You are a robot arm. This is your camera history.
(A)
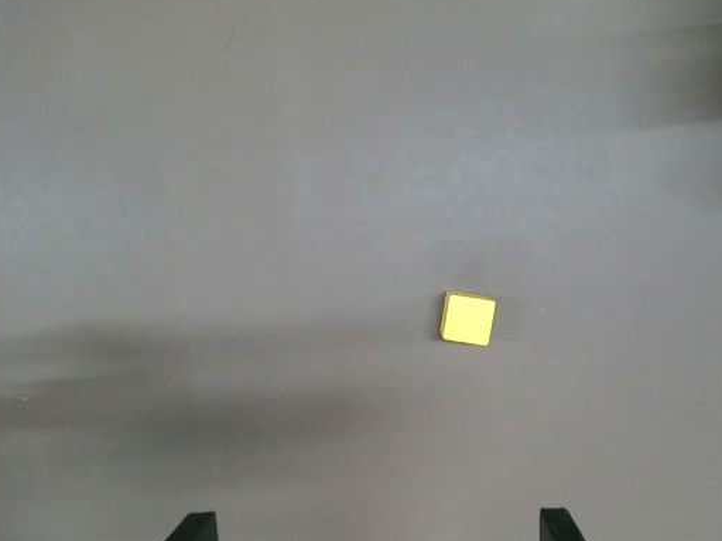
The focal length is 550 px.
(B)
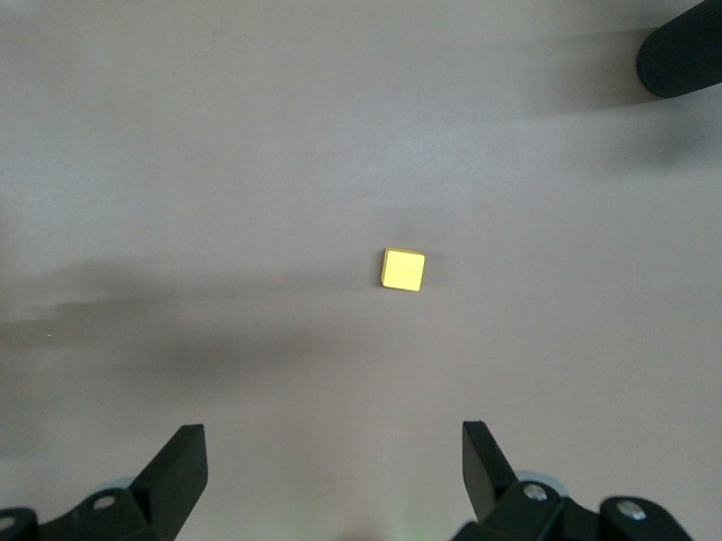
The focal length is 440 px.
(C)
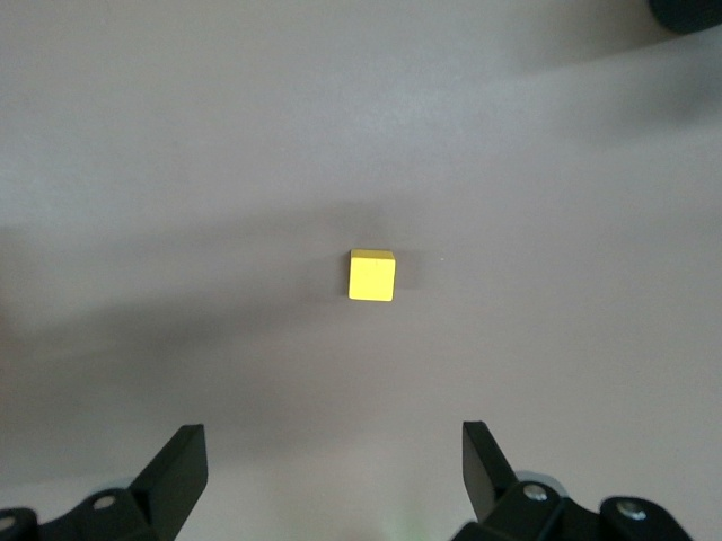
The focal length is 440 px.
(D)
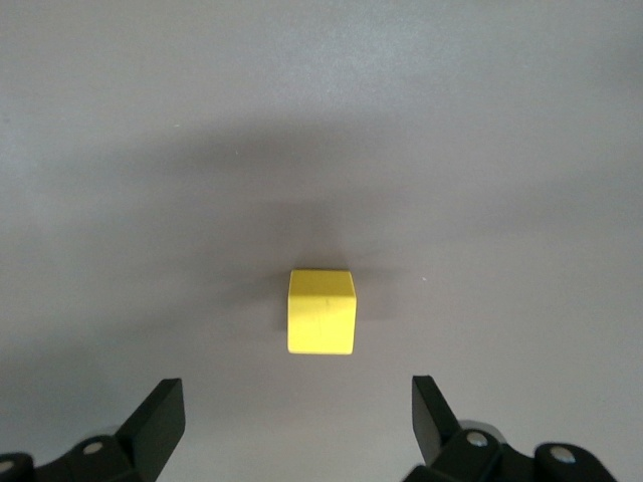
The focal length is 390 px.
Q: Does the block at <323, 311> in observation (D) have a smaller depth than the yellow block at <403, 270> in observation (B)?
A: Yes.
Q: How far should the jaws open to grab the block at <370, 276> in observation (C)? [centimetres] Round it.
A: Approx. 5cm.
